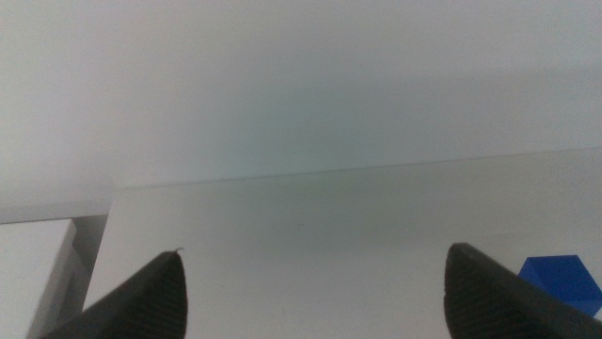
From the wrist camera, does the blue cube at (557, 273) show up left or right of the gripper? right
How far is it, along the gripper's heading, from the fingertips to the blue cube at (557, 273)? 226mm
